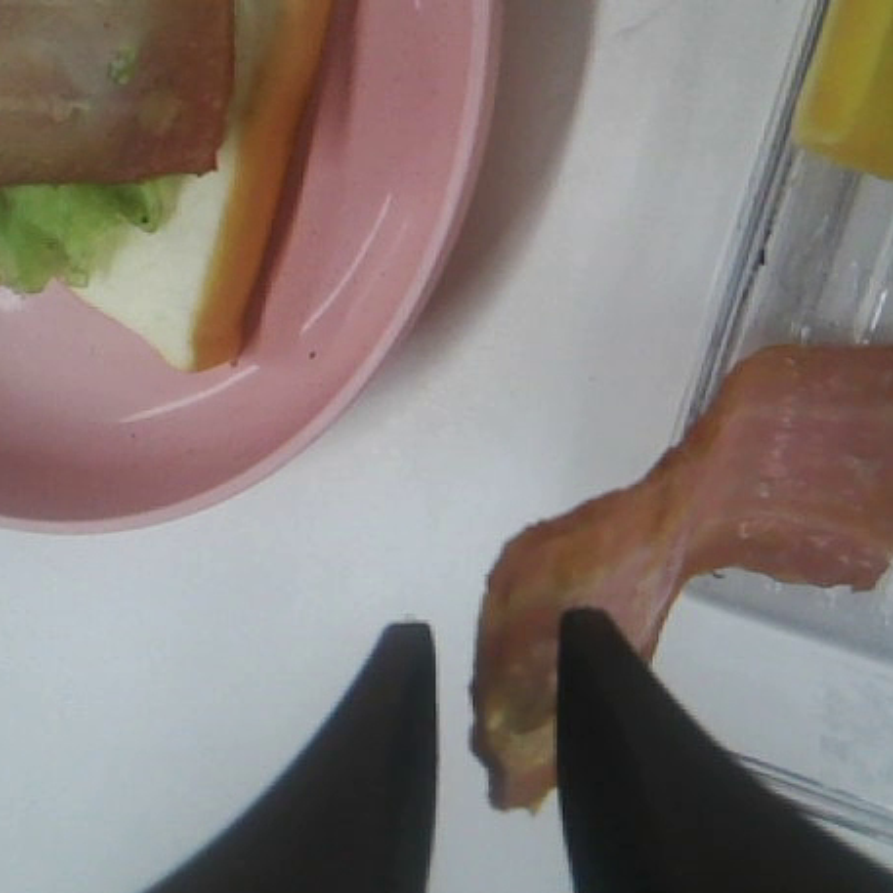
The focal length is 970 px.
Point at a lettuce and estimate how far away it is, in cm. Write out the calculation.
Pixel: (16, 235)
Edges: (17, 187), (20, 290)
Span in the image = sqrt((20 - 17)^2 + (290 - 187)^2) = 103 px
Actual span: about 2.2 cm
Distance = focal length * actual span / span in the image = 970 * 2.2 / 103 = 20.7 cm
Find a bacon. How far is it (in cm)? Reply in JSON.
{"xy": [811, 473], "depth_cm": 18.0}
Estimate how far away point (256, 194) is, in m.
0.194
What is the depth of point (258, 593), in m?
0.240
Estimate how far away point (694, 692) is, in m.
0.217
